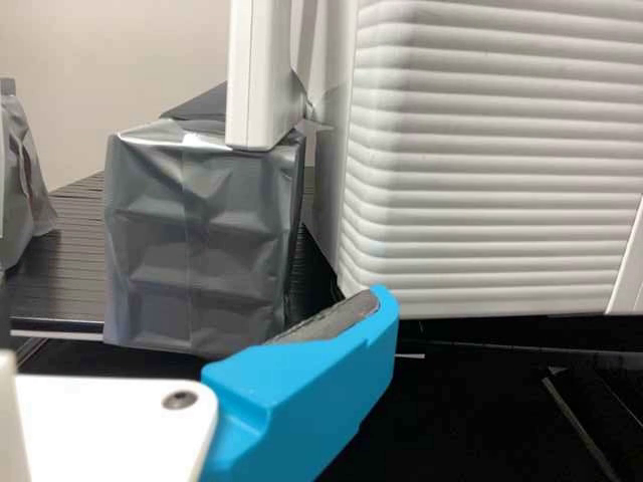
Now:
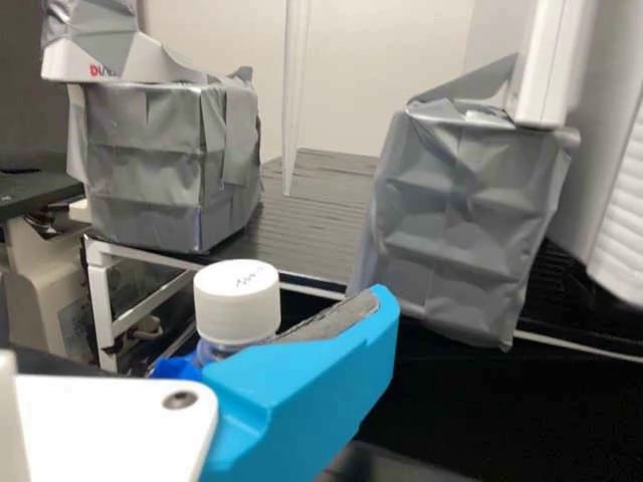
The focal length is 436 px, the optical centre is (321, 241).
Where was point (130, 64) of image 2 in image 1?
out of view
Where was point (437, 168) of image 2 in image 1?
[166, 195]
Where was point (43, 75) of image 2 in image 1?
out of view
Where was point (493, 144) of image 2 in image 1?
[216, 167]
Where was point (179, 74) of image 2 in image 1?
out of view
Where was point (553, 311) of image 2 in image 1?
hidden
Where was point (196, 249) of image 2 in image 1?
out of view
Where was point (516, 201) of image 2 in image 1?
[252, 224]
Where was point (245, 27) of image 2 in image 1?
[51, 29]
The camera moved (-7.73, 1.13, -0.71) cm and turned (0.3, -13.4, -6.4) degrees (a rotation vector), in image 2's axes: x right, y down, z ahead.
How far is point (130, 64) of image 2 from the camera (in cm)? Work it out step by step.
In image 1: out of view, so can't triangulate
Depth ≈ 30.5 cm
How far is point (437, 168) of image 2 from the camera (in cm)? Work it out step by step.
In image 1: (166, 195)
Lens distortion: small
Corrected for the turn = (166, 195) rotated by (-0.3, 13.4, 6.4) degrees = (279, 189)
Disparity in x = 279 − 437 = -158 px
Pixels from centre = 279 − 321 = -42 px
Depth = (focal length × move right − pixels from centre × move ahead) / disparity = (436 × (-7.73) − (-42) × (-0.71)) / (-158) = (-3370.28 − 29.82) / (-158) = -3400.1 / (-158) = 21.5 cm
